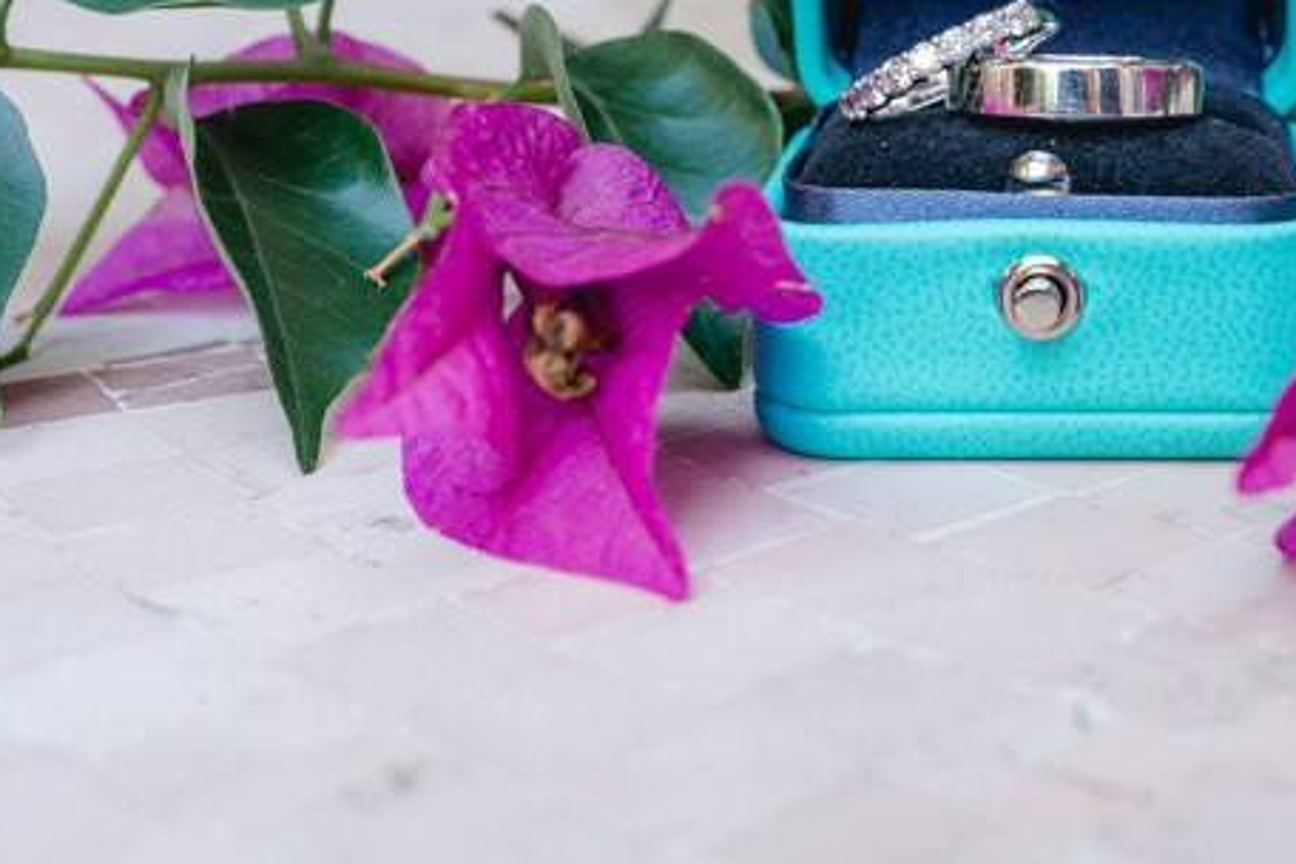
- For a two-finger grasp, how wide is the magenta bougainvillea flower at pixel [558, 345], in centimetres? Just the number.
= 3.1
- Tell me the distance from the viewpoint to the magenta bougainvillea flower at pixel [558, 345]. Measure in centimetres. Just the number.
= 26.1
